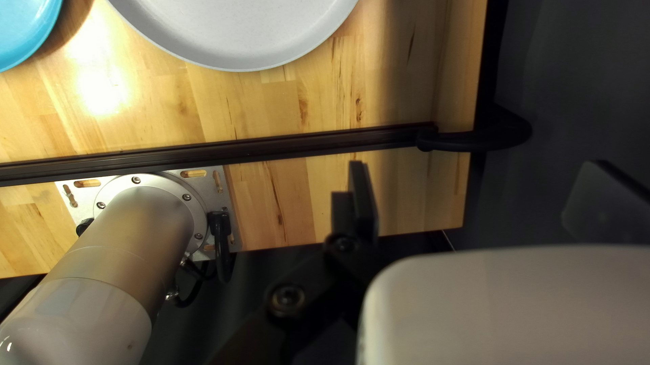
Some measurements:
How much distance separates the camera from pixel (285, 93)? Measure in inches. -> 14.6 in
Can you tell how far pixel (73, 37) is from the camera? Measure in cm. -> 33.4 cm
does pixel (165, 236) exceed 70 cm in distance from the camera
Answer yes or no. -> No
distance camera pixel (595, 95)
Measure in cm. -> 33.9 cm
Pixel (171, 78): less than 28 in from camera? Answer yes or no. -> Yes
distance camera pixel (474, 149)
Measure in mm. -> 349 mm
